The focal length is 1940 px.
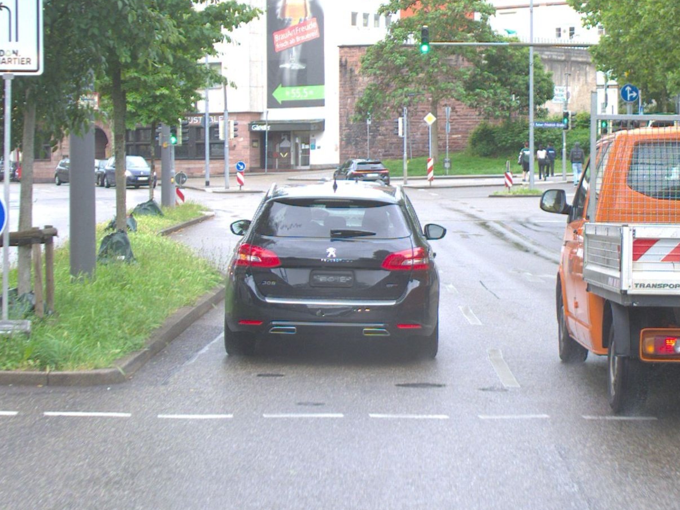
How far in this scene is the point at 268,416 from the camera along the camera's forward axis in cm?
1244

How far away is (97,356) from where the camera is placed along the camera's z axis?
13967 mm

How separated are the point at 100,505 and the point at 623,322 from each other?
209 inches

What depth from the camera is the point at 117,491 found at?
958 cm

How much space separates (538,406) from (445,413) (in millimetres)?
779

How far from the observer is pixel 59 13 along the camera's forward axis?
14.6 metres

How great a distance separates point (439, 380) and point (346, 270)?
109 cm

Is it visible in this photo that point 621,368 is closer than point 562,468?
No

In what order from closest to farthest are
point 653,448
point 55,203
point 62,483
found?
point 62,483, point 653,448, point 55,203

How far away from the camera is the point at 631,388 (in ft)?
40.7

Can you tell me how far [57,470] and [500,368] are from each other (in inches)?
245

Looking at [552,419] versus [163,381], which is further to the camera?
[163,381]

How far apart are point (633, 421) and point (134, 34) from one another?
5.60 metres

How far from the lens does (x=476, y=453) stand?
1102cm

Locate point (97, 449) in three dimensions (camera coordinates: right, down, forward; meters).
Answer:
(-1.37, 1.09, 10.92)

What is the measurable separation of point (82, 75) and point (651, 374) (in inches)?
283

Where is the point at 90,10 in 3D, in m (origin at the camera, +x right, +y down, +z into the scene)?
(-2.01, -1.96, 15.57)

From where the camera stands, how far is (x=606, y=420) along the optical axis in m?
12.4

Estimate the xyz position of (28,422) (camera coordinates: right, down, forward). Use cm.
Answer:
(-190, 102, 1181)

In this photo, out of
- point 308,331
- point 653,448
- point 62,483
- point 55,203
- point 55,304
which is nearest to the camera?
point 62,483

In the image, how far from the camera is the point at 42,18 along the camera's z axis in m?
14.7

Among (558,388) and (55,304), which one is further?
(55,304)

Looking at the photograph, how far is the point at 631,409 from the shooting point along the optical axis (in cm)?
1258
